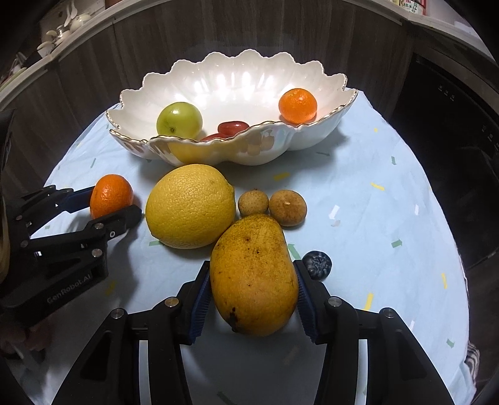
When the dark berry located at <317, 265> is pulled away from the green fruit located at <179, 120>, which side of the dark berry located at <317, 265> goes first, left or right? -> Right.
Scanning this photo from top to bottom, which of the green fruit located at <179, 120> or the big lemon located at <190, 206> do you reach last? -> The big lemon.
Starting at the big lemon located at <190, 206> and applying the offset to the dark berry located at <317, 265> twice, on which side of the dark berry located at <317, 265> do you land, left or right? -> Right.
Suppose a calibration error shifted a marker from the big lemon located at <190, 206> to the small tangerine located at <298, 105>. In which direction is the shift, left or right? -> Right.
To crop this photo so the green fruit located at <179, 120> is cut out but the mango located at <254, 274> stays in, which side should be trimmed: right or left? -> Left.
